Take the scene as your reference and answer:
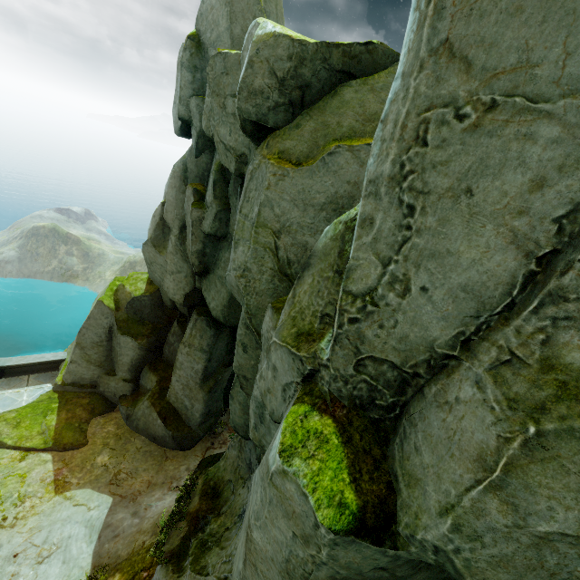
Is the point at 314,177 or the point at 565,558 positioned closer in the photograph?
the point at 565,558

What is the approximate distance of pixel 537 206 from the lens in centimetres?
169

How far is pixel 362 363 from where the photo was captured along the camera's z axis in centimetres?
238

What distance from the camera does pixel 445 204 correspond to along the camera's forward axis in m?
1.92

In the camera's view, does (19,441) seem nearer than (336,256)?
No

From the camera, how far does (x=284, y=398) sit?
3.09m

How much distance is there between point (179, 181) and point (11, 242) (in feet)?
169

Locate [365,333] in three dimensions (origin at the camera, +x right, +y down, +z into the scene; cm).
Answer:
(60, 34, 230)

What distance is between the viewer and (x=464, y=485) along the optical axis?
64.6 inches

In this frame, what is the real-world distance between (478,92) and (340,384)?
225 centimetres

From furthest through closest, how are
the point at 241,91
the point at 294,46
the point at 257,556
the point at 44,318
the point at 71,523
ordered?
the point at 44,318 > the point at 71,523 > the point at 241,91 > the point at 294,46 > the point at 257,556

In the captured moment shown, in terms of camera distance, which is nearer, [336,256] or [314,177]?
[336,256]

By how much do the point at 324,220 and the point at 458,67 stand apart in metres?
3.32

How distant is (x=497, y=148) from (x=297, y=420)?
2354 mm

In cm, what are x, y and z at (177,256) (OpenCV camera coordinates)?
(-520, -157, 1336)

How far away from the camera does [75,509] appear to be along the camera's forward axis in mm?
11219

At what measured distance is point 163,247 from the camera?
14180mm

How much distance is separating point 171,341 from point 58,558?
8831mm

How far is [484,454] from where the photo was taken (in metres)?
1.61

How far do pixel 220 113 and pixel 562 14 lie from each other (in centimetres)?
784

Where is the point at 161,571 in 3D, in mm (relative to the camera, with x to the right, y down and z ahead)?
(-3346, 7342, 7566)

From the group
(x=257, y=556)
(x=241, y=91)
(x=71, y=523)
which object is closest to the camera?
(x=257, y=556)

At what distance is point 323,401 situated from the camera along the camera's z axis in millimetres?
2531
